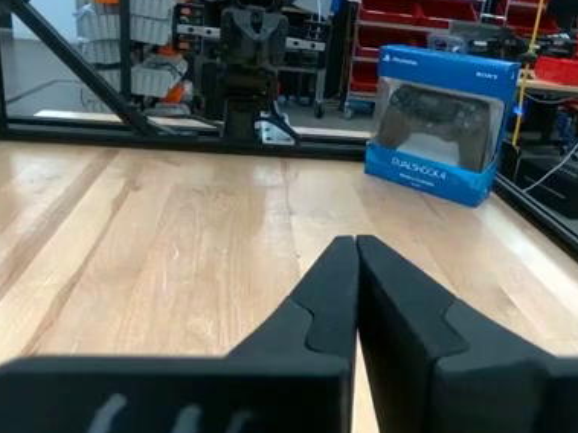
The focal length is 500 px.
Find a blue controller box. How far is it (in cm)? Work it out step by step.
Location: (446, 92)
Endpoints: (428, 191), (451, 52)
Size in the image = √((451 − 428)² + (191 − 52)²) = 141 px
Physical size ≈ 18.1 cm
Depth = focal length × physical size ÷ size in the image = 500 × 18.1 ÷ 141 = 64.2 cm
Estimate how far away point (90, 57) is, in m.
2.575
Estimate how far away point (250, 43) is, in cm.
52.1
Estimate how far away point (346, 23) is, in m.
3.787
